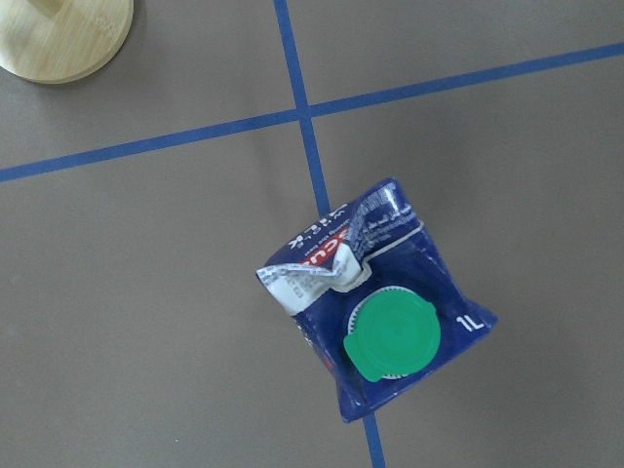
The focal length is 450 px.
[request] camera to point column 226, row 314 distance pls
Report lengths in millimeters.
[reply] 357 millimeters or so.
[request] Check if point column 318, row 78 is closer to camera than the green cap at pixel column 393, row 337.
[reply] No
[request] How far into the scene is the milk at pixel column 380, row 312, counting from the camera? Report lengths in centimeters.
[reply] Looks like 16.6 centimeters.
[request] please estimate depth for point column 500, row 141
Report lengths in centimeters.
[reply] About 36.5 centimeters.
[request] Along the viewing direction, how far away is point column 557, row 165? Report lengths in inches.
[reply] The camera is 14.3 inches from point column 557, row 165.
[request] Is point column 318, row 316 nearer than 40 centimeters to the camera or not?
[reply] Yes
